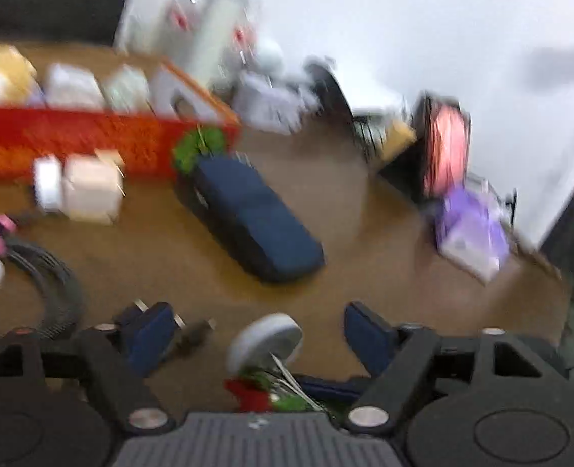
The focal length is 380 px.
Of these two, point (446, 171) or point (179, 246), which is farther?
point (446, 171)

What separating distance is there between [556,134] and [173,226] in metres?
1.574

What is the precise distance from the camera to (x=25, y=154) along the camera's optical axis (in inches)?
9.17

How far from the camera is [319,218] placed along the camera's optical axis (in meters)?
0.421

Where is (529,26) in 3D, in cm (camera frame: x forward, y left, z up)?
(128.1, -115.2, 92.7)

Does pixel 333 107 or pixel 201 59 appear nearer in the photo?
pixel 201 59

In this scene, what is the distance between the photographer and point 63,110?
0.760ft

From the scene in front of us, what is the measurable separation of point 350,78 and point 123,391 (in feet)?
2.962

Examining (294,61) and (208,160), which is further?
(294,61)

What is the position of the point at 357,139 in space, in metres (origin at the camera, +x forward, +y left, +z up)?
(0.839, -0.164, 0.214)

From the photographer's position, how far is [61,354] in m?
0.078

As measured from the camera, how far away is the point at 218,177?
12.54 inches

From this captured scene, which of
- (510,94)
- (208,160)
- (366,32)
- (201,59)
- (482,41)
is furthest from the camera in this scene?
(510,94)

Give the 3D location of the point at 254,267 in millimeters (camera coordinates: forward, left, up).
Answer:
(291, 25, -26)

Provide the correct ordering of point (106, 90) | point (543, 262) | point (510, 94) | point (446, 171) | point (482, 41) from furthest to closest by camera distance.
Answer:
point (510, 94) → point (482, 41) → point (543, 262) → point (446, 171) → point (106, 90)

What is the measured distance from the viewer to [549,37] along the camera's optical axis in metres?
1.174

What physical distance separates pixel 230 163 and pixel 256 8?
50.0 cm

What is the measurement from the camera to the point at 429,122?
1.877ft

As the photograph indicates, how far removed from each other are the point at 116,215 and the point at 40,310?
0.107 metres

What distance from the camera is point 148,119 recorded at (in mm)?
285

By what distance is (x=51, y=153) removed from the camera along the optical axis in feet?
0.808

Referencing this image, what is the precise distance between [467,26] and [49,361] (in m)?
1.462

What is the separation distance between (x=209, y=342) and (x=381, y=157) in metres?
0.673
